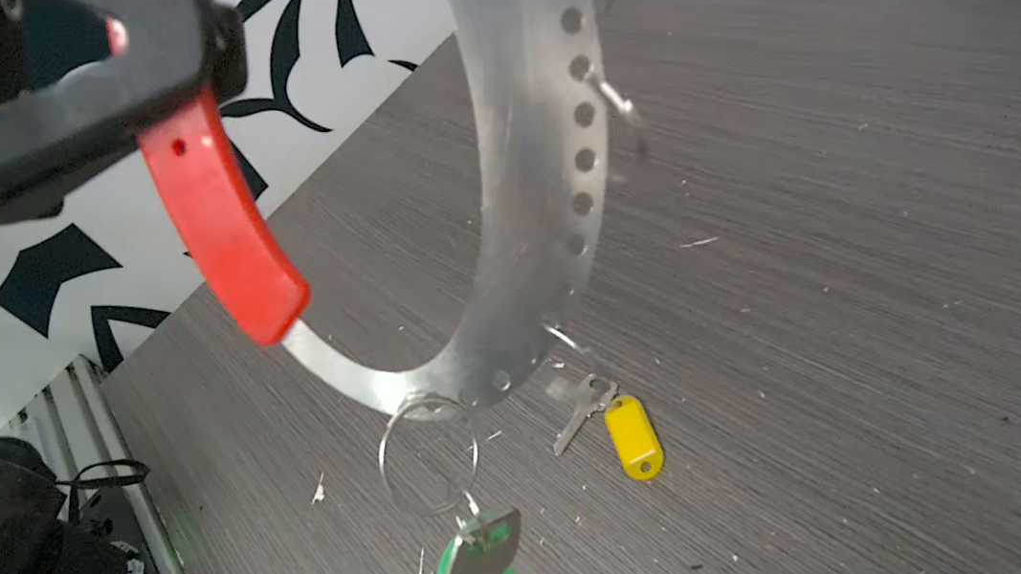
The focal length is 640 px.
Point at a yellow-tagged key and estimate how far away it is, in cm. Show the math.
Position in the image: (635, 440)
Edge pixels: (616, 399), (652, 477)
Apparent size = √((652 - 616)² + (477 - 399)²) = 86 px
Physical size ≈ 4.5 cm
Depth = focal length · physical size / apparent size = 640 · 4.5 / 86 = 33.5 cm
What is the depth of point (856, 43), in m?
0.46
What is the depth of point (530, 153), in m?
0.13
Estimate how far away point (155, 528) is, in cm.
47.0
